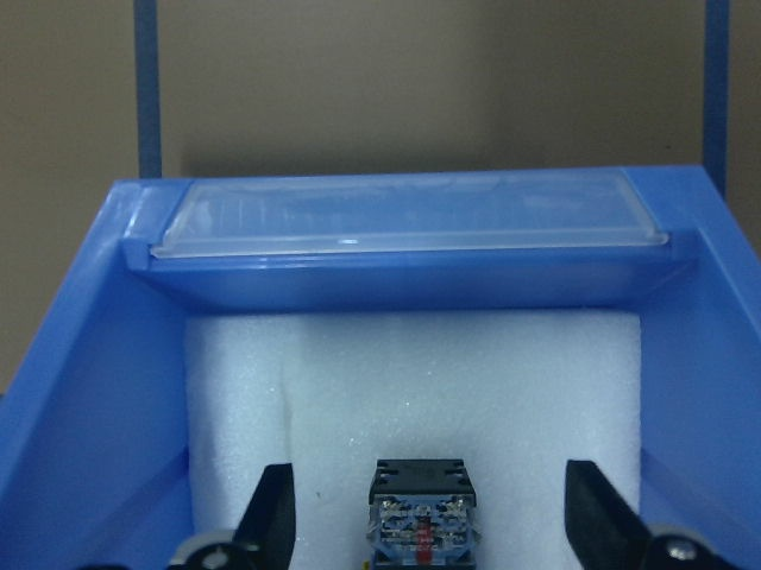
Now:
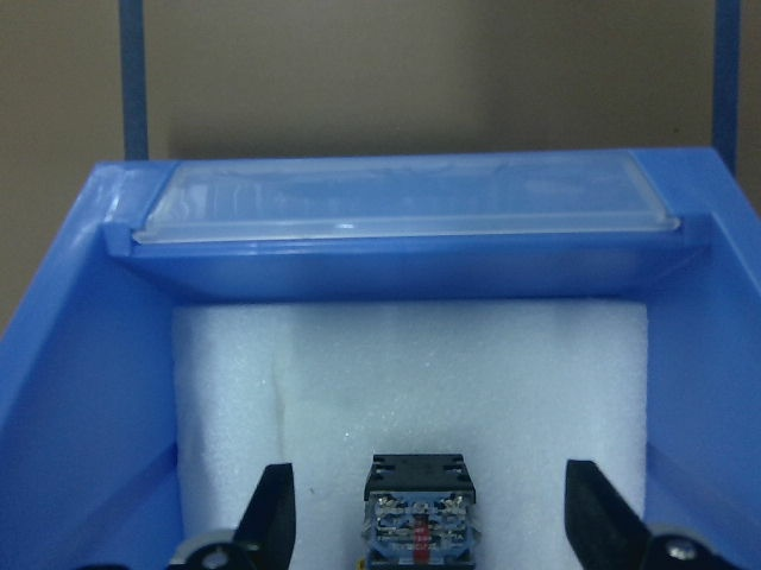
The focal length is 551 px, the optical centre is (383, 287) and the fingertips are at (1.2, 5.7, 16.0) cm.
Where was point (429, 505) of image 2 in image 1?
[431, 507]
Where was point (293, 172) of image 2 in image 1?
[301, 190]
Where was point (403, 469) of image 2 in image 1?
[406, 474]
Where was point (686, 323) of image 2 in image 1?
[676, 333]
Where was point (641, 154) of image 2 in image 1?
[632, 172]
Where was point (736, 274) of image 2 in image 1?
[721, 287]
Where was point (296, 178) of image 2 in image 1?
[304, 195]
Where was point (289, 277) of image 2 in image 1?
[297, 289]
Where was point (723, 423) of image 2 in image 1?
[711, 428]
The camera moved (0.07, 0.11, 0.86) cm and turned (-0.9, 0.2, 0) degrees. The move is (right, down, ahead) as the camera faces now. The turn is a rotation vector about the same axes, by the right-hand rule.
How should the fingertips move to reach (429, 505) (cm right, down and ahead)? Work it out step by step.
Match in image 1: (431, 507)
Lens distortion: small
Without the rotation = (431, 507) rotated by (0.9, -0.2, 0) degrees = (429, 497)
Parallax in y = 497 − 505 = -8 px, too small to triangulate
Depth by eye ≈ 17.3 cm
Right of the camera = (x − centre x) × depth / focal length = (429 − 383) × 17.3 / 551 = 1.4 cm
Down from the camera = (y − centre y) × depth / focal length = (505 − 287) × 17.3 / 551 = 6.8 cm
From the fingertips = (right, down, depth) − fingertips = (1.4, 6.8, 17.3) − (1.2, 5.7, 16.0) = (0.2, 1.1, 1.3) cm
Is that point where the fingertips would close? maybe
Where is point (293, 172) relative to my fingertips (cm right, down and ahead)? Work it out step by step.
Match in image 1: (301, 190)
Lens distortion: small
Without the rotation = (301, 190) rotated by (0.9, -0.2, 0) degrees = (299, 181)
Parallax in y = 181 − 172 = 9 px, too small to triangulate
Depth by eye ≈ 17.6 cm
Right of the camera = (x − centre x) × depth / focal length = (293 − 383) × 17.6 / 551 = -2.9 cm
Down from the camera = (y − centre y) × depth / focal length = (172 − 287) × 17.6 / 551 = -3.7 cm
From the fingertips = (right, down, depth) − fingertips = (-2.9, -3.7, 17.6) − (1.2, 5.7, 16.0) = (-4.1, -9.4, 1.6) cm
Is that point where the fingertips would close? no
